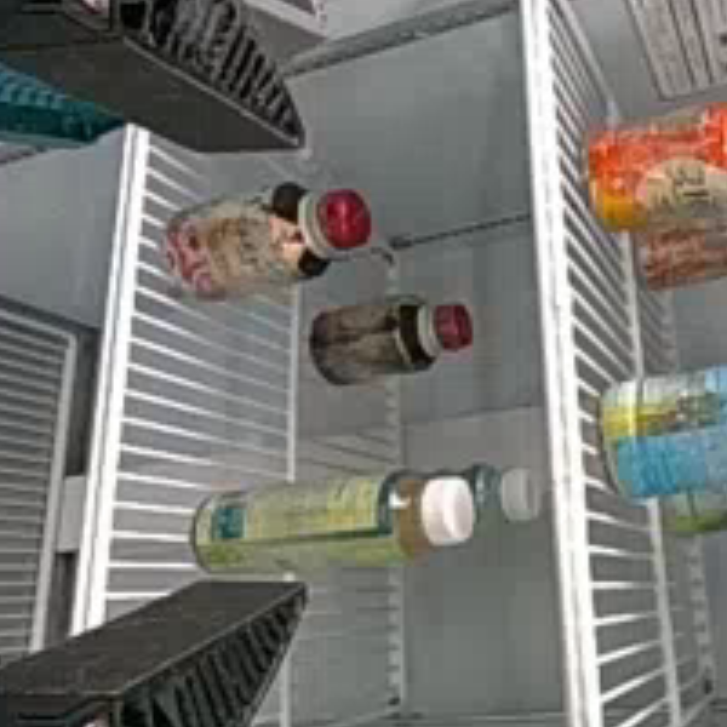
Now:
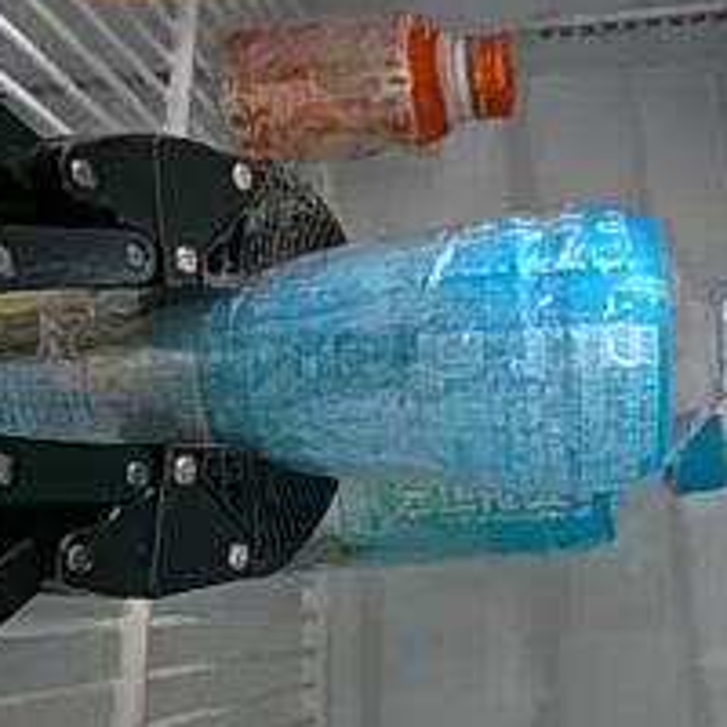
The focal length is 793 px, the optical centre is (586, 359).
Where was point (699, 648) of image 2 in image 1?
out of view
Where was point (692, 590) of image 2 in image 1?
out of view
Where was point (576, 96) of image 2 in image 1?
out of view
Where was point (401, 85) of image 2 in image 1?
out of view
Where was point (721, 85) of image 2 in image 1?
out of view
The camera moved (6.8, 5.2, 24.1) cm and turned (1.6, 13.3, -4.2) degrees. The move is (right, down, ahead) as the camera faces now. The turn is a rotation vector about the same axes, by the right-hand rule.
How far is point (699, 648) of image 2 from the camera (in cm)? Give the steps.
In image 1: out of view, so can't triangulate
Estimated depth ≈ 43.1 cm
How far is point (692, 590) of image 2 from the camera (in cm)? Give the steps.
In image 1: out of view, so can't triangulate
Estimated depth ≈ 43.9 cm
